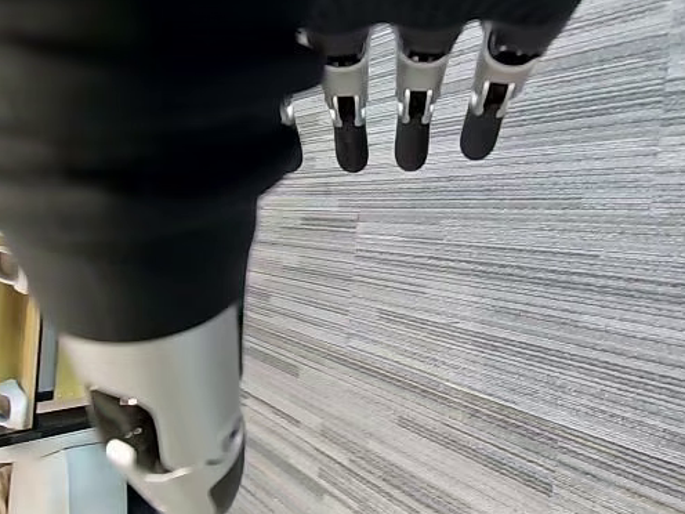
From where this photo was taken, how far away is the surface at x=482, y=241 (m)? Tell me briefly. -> The camera is separated from the surface at x=482, y=241 by 0.709 metres.
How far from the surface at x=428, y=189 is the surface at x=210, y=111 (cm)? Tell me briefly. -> From the surface at x=210, y=111 to the surface at x=428, y=189 it is 75.9 centimetres.
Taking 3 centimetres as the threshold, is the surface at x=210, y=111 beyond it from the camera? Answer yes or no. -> Yes
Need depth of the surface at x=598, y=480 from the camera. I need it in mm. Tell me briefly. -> The camera sees the surface at x=598, y=480 at a depth of 584 millimetres.
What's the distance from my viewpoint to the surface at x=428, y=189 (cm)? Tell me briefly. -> Looking through the camera, the surface at x=428, y=189 is about 78.3 centimetres away.
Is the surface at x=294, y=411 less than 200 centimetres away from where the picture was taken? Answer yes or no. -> Yes
